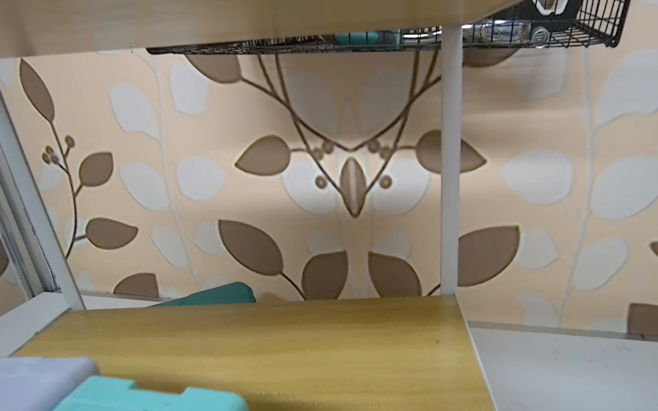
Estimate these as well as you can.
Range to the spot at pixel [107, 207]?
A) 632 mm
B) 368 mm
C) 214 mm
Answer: A
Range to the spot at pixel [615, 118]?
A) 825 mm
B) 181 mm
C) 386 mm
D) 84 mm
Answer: C
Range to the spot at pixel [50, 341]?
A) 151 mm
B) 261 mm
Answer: B
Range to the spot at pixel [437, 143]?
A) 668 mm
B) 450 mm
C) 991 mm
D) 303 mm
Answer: B
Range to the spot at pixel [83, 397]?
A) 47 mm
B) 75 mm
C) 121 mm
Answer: C
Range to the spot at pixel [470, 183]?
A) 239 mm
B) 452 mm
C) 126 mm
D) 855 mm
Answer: B
